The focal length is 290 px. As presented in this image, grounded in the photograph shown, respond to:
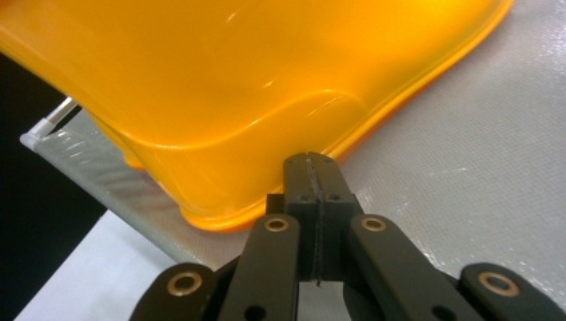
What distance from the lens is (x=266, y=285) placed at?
0.173ft

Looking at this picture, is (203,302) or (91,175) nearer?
(203,302)

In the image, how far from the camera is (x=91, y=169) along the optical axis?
19.0 centimetres

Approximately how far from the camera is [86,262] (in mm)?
411

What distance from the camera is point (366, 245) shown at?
0.063 meters

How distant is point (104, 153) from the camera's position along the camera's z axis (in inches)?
7.85

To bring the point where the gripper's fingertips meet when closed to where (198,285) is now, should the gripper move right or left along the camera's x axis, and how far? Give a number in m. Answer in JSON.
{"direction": "left", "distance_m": 0.025}

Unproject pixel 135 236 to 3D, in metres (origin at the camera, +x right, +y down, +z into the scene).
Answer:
(-0.206, 0.106, 0.405)

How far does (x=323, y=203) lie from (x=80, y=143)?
0.720 feet

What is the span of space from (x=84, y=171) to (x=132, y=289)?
230mm

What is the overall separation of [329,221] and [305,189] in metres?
0.013

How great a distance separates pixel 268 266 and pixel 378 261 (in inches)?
0.87

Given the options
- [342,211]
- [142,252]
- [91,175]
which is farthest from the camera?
[142,252]

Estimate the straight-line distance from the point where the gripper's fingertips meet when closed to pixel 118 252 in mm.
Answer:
390

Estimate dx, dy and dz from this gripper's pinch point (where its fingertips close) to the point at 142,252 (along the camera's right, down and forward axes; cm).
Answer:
(-19.5, 11.5, 27.1)

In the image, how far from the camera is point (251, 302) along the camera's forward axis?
49 mm

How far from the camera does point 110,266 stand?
0.390 meters

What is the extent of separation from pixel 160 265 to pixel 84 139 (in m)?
0.200

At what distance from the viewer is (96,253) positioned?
41.4 centimetres

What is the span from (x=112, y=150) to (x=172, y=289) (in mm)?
177

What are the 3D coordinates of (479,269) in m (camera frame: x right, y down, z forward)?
(0.040, 0.022, 0.058)

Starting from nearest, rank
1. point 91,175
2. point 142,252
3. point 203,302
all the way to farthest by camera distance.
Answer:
1. point 203,302
2. point 91,175
3. point 142,252

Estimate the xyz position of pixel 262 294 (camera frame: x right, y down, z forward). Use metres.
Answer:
(-0.004, 0.024, 0.051)

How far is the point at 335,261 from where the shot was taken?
8.1 centimetres

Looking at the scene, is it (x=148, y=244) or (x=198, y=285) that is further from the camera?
(x=148, y=244)

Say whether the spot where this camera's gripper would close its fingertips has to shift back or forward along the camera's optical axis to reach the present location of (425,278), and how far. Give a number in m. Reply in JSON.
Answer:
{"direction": "back", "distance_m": 0.059}
